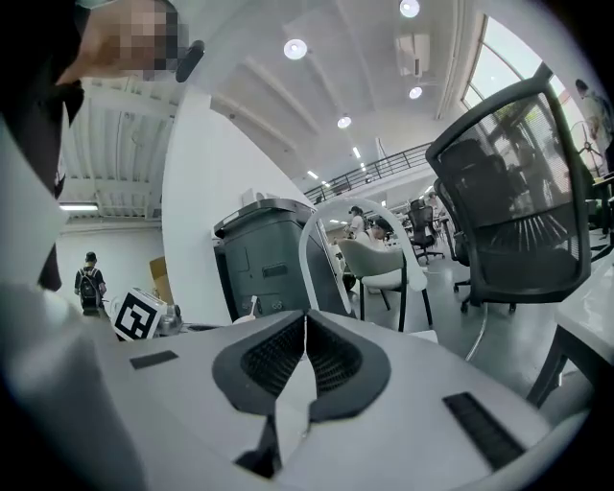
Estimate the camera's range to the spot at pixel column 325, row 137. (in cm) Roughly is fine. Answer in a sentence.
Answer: The spot at pixel column 325, row 137 appears at a camera distance of 513cm.
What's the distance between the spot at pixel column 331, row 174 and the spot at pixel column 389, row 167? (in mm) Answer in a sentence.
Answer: distance from the spot at pixel column 331, row 174 to the spot at pixel column 389, row 167 is roughly 2614mm
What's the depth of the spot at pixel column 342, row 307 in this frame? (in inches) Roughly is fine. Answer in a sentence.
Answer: Seen from the camera, the spot at pixel column 342, row 307 lies at a depth of 32in.
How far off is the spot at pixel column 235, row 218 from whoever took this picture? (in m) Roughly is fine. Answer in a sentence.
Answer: The z-distance from the camera to the spot at pixel column 235, row 218 is 0.62m.
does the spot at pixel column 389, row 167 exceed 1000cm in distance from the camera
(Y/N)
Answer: N
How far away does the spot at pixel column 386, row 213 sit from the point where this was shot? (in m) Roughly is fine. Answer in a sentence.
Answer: The z-distance from the camera to the spot at pixel column 386, row 213 is 0.20m.
